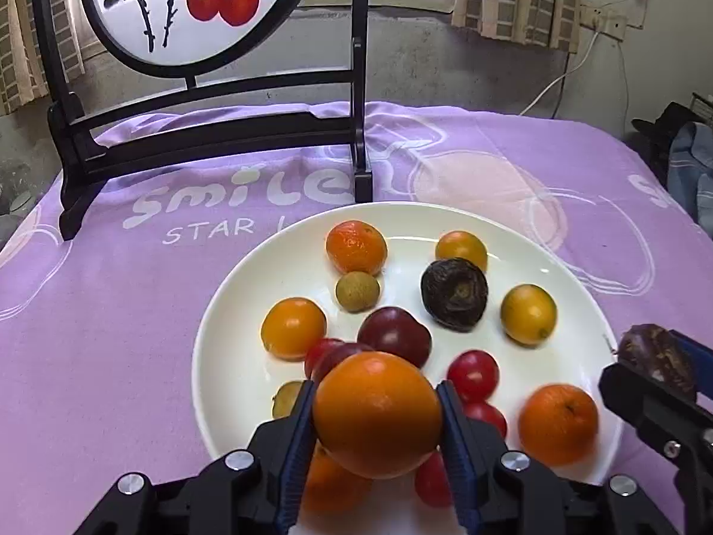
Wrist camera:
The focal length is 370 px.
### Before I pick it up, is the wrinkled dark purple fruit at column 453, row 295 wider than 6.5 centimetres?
nope

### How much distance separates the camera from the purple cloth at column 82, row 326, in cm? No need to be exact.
approximately 22 centimetres

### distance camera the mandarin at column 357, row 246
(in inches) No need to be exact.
approximately 10 inches

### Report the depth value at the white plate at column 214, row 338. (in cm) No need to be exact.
approximately 20 centimetres

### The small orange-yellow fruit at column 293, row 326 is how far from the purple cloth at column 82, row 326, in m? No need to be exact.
approximately 0.19 metres

